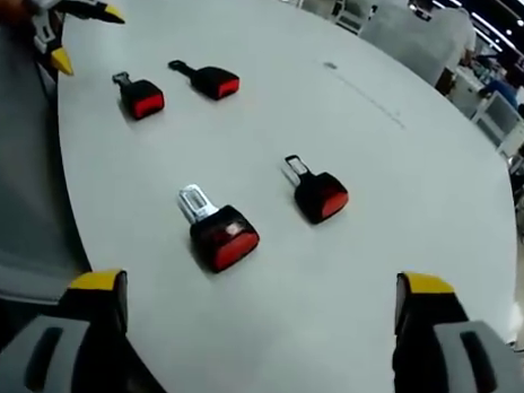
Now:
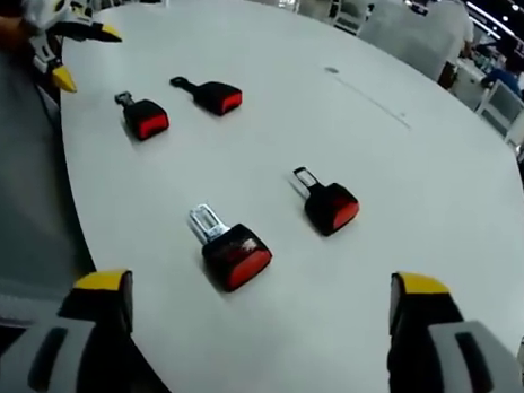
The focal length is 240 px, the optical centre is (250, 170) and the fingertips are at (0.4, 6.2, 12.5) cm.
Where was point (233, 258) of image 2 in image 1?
[219, 238]
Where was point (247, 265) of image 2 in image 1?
[234, 247]
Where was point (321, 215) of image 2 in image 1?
[310, 203]
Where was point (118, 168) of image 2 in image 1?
[111, 147]
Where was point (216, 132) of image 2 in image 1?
[211, 116]
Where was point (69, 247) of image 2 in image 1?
[58, 222]
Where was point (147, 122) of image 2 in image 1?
[143, 102]
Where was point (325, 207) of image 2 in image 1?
[315, 195]
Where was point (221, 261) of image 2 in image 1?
[209, 241]
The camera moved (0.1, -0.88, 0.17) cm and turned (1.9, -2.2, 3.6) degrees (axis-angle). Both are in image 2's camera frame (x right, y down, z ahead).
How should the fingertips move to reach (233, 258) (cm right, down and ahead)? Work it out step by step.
Match in image 1: (219, 238)
Lens distortion: too large to triangulate
Depth ~ 19.0 cm
Right of the camera ~ -1.4 cm
Down from the camera ~ 7.3 cm
Offset = (right, down, depth) - fingertips = (-1.4, 7.3, 19.0) - (0.4, 6.2, 12.5) = (-1.8, 1.1, 6.5) cm
Is that point where the fingertips would close? no
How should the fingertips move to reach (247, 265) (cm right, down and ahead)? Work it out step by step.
Match in image 1: (234, 247)
Lens distortion: small
With the camera's turn undone = (234, 247) rotated by (-1.9, 2.2, -3.6) degrees = (248, 256)
Parallax in y = 256 - 265 = -9 px, too small to triangulate
Depth ~ 19.1 cm
Right of the camera ~ -0.2 cm
Down from the camera ~ 8.0 cm
Offset = (right, down, depth) - fingertips = (-0.2, 8.0, 19.1) - (0.4, 6.2, 12.5) = (-0.6, 1.8, 6.6) cm
Is that point where the fingertips would close? no
